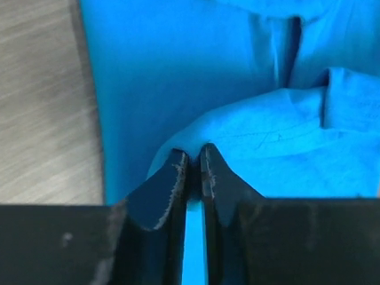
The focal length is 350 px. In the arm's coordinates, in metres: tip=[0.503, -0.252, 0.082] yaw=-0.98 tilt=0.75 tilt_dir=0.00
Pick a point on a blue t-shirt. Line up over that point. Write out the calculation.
Blue t-shirt: at (177, 50)
Where the gripper would land: (184, 139)
Offset right in the picture ≈ 0.014 m (measured in the arm's xy plane; from this camera angle, the point appears left of the landing spot)
Offset up in the picture ≈ 0.035 m
Picture right, in the arm's axes = (cos(yaw), sin(yaw)) = (cos(-0.98), sin(-0.98)) = (0.557, -0.830)
Picture up, in the arm's axes = (-sin(yaw), cos(yaw)) = (0.830, 0.557)
Move = offset right × picture right + offset up × picture up = 0.014 × (0.557, -0.830) + 0.035 × (0.830, 0.557) = (0.037, 0.008) m
Target = tip + move = (0.503, -0.252) + (0.037, 0.008) = (0.540, -0.244) m
Distance to move = √(0.037² + 0.008²) = 0.038 m
Lined up before the move (within 0.02 m)? 0.038 ≥ 0.02, so no
